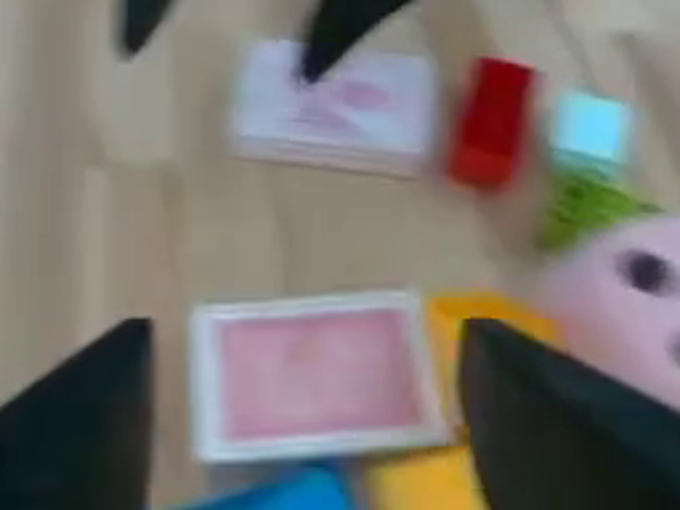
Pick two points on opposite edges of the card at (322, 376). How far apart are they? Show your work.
Real span ≈ 9.0 cm
Edges: (195, 387), (430, 368)
Span in pixels = √((430 − 195)² + (387 − 368)²) = 236 px
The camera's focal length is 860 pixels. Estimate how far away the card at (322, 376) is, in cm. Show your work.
Distance from the camera = focal length × real span / span in pixels = 860 × 9.0 / 236 = 32.8 cm
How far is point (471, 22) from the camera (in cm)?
47.6
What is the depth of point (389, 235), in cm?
39.0
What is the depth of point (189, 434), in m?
0.334
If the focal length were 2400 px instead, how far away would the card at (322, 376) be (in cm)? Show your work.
Distance from the camera = focal length × real span / span in pixels = 2400 × 9.0 / 236 = 91.5 cm
